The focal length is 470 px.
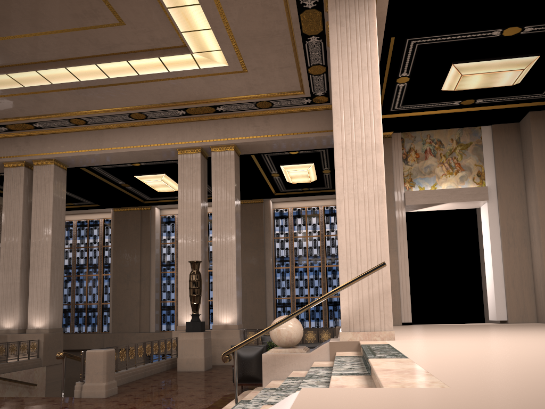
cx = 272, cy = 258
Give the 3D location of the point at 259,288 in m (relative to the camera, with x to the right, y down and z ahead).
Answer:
(-0.56, 1.28, 20.06)

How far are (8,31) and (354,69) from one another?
25.3 ft

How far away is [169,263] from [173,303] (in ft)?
6.02

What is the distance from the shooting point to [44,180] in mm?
14681

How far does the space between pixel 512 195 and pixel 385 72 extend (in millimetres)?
5198

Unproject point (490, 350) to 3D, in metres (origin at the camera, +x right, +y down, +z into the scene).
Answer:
(2.08, 0.88, 4.47)

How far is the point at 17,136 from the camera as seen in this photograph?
14806mm

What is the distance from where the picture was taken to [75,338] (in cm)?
2079

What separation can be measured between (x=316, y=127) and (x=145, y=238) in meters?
10.8

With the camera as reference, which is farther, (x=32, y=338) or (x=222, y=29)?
(x=32, y=338)

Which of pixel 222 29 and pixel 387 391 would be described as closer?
pixel 387 391

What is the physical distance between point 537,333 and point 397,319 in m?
5.48

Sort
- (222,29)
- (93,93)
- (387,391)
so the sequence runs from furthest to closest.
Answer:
(93,93) → (222,29) → (387,391)

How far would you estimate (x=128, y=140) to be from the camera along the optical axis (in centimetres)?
1422

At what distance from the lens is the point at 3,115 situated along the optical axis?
13684mm

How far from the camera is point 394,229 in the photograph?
12886 millimetres

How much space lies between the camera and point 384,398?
215cm

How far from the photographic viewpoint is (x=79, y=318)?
21.9m

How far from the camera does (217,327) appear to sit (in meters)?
13.3

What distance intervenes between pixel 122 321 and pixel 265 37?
14.6 metres

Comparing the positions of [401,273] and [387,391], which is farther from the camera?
[401,273]

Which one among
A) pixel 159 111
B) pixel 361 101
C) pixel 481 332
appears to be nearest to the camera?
pixel 361 101

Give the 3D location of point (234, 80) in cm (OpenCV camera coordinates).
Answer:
(-97, -454, 1199)
